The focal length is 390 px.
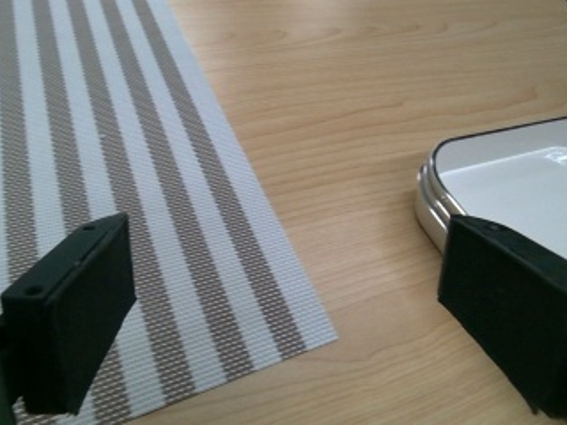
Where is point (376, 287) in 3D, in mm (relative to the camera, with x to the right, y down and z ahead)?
(42, 35, 180)

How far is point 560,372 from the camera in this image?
67 millimetres

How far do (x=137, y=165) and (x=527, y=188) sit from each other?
0.22 meters

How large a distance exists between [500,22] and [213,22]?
0.960 feet

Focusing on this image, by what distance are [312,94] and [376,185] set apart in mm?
80

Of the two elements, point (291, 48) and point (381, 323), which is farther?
point (291, 48)

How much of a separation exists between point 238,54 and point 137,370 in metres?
0.22

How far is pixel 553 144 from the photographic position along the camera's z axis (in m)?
0.26

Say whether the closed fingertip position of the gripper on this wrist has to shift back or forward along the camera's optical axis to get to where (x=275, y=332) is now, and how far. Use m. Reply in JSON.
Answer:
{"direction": "forward", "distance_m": 0.041}

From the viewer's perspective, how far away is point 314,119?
9.55 inches

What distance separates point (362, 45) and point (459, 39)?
0.346ft

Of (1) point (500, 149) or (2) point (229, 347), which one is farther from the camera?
(1) point (500, 149)

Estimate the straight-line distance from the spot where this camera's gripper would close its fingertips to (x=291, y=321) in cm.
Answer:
5.9

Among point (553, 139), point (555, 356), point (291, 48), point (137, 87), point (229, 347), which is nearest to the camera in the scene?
point (555, 356)

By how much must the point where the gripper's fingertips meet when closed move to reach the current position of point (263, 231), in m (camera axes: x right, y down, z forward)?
(-0.011, 0.001, 0.069)

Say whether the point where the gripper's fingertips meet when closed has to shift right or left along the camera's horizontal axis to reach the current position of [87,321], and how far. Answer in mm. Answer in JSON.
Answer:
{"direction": "left", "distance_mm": 38}

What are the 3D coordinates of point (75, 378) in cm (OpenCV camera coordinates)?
(-3.7, 3.0, 6.5)

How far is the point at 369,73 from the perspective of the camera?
288 millimetres

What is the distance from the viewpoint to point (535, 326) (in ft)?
0.23

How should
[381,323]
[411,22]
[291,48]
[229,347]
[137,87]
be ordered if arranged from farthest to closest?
1. [411,22]
2. [291,48]
3. [137,87]
4. [381,323]
5. [229,347]

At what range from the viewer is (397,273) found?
18.7cm

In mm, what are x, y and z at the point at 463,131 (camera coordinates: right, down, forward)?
(121, -55, 270)

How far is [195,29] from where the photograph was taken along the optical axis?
274mm

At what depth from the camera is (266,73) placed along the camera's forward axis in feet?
0.85

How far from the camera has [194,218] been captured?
177 mm

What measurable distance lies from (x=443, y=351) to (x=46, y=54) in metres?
0.27
